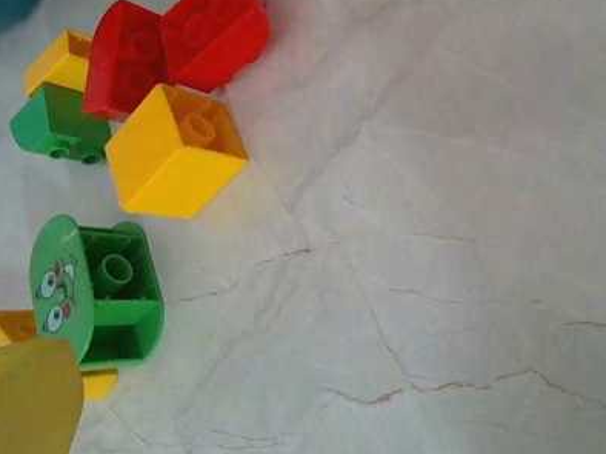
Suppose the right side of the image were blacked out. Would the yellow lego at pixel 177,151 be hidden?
No.
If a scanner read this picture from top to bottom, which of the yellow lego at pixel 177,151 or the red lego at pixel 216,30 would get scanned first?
The red lego.
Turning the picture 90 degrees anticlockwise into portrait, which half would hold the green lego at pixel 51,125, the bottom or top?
Bottom.
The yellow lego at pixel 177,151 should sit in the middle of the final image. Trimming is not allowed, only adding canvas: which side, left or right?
Left.
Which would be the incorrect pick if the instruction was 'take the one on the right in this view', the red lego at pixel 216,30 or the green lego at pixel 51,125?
The green lego.
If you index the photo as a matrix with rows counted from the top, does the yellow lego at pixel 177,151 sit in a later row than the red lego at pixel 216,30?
Yes.
